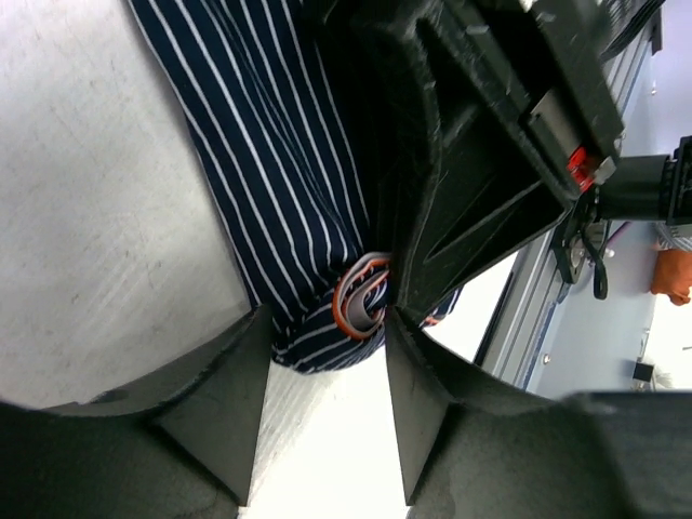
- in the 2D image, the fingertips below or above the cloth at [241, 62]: below
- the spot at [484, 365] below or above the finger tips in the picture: below
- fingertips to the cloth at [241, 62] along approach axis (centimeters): 5.1
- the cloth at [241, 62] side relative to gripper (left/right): left
